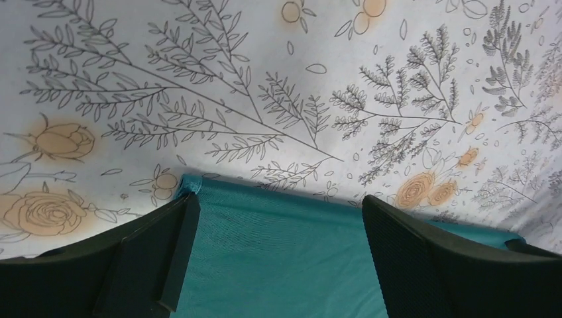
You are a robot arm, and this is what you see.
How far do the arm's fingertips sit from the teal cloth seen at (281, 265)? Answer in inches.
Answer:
3.6 in from the fingertips.
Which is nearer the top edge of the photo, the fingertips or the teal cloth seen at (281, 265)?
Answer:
The fingertips are closer to the top edge than the teal cloth seen at (281, 265).
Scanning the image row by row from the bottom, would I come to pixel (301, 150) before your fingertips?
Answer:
No.
